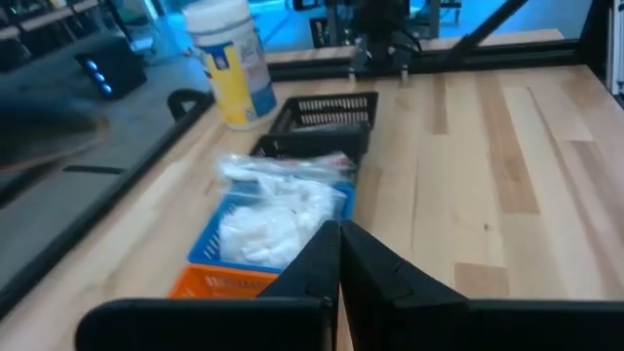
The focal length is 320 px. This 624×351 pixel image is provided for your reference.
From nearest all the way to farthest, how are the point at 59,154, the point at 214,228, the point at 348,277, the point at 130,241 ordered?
the point at 348,277, the point at 214,228, the point at 130,241, the point at 59,154

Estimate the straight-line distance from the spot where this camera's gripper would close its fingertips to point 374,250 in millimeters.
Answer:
30

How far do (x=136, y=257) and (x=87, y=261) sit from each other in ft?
0.242

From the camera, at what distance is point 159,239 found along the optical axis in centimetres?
43.1

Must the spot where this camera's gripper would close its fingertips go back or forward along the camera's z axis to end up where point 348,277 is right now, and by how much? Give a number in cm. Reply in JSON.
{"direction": "back", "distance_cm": 2.3}

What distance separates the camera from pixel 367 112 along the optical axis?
53.5 centimetres

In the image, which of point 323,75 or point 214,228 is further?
point 323,75

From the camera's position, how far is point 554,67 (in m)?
0.580

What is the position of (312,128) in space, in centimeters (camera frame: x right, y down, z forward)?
(-0.3, -8.7, 54.4)

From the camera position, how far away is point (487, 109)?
51.9 cm

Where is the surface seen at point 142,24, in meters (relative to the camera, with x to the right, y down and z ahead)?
(-2.334, -2.097, 4.266)

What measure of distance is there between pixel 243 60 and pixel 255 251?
0.353 metres

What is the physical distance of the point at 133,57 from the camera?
3492 mm

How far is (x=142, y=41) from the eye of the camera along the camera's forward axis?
3.984 metres

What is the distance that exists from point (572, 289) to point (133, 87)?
408.7 cm

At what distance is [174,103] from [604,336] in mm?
803

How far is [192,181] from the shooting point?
51.8cm

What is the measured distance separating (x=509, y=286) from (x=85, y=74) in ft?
13.446

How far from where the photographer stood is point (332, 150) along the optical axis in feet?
1.469

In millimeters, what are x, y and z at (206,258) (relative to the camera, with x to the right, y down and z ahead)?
(-112, 83, 326)

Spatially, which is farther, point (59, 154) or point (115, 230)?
point (59, 154)

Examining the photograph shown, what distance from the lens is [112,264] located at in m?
0.411

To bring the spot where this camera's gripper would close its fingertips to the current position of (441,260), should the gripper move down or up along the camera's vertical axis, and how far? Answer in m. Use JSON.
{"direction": "down", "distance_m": 0.067}

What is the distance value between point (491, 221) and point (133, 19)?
16.664ft

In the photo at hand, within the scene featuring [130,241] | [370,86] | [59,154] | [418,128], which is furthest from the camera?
[59,154]

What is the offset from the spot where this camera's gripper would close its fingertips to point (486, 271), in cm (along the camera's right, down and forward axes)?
(16.1, 7.3, 20.2)

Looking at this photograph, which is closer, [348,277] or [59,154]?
[348,277]
